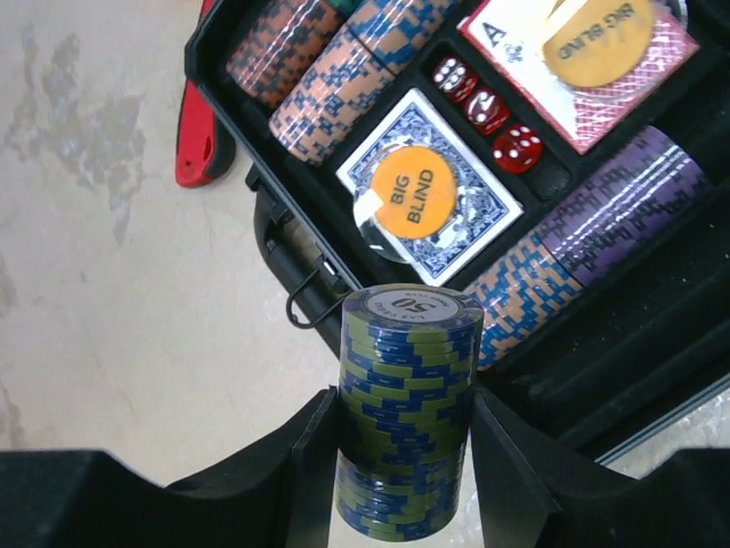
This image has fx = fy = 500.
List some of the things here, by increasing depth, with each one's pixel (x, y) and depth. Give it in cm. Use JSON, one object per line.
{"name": "yellow big blind button", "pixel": [593, 43], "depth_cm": 22.0}
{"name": "red dice", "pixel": [518, 148], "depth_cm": 24.3}
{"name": "red dice", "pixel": [484, 109], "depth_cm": 25.3}
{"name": "blue playing card deck", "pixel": [485, 208], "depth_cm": 25.6}
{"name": "red dice", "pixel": [456, 81], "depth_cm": 25.6}
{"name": "yellow big blind button", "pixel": [416, 187], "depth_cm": 25.9}
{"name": "red utility knife", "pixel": [205, 151], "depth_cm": 33.0}

